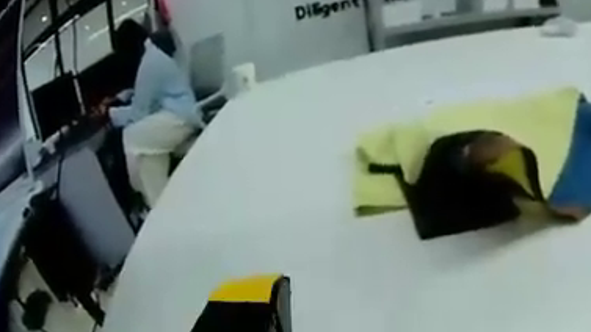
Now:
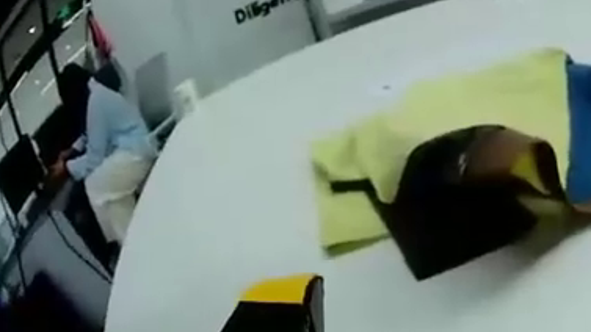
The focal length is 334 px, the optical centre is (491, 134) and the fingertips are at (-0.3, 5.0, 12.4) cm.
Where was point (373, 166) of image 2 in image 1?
[405, 156]
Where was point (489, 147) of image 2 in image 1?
[490, 148]
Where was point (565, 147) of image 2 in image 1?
[557, 164]
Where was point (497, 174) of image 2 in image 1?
[496, 173]
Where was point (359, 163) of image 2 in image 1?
[395, 153]
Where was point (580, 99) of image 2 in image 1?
[583, 131]
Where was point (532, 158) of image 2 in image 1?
[523, 165]
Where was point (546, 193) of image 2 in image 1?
[532, 195]
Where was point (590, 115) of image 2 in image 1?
[587, 143]
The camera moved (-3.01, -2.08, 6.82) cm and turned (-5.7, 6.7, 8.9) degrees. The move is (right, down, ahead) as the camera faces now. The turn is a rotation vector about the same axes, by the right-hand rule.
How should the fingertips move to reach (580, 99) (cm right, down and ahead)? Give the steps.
In image 1: (583, 131)
Lens distortion: small
Corrected for the turn = (583, 131) rotated by (5.7, -6.7, -8.9) degrees = (539, 87)
Disparity in x = 539 - 580 = -41 px
Pixels from centre = 539 - 491 = 48 px
Depth = (focal length · move right - pixels from centre · move ahead) / disparity = (334 · (-3.01) - 48 · 6.82) / (-41) = (-1005.34 - 327.36) / (-41) = -1332.7 / (-41) = 32.5 cm
Right of the camera ≈ 8.9 cm
Down from the camera ≈ -3.5 cm
Offset = (right, down, depth) - fingertips = (8.9, -3.5, 32.5) - (-0.3, 5.0, 12.4) = (9.2, -8.5, 20.1) cm
Between the fingers? no
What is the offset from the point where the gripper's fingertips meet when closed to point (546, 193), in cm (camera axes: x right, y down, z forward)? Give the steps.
In image 1: (532, 195)
Lens distortion: small
Corrected for the turn = (532, 195) rotated by (5.7, -6.7, -8.9) degrees = (499, 157)
Disparity in x = 499 - 546 = -47 px
Pixels from centre = 499 - 491 = 8 px
Depth = (focal length · move right - pixels from centre · move ahead) / disparity = (334 · (-3.01) - 8 · 6.82) / (-47) = (-1005.34 - 54.56) / (-47) = -1059.9 / (-47) = 22.6 cm
Right of the camera = (x - centre x) · depth / focal length = (546 - 491) · 22.6 / 334 = 3.7 cm
Down from the camera = (y - centre y) · depth / focal length = (193 - 134) · 22.6 / 334 = 4.0 cm
Offset = (right, down, depth) - fingertips = (3.7, 4.0, 22.6) - (-0.3, 5.0, 12.4) = (4.0, -1.0, 10.2) cm
Between the fingers? no
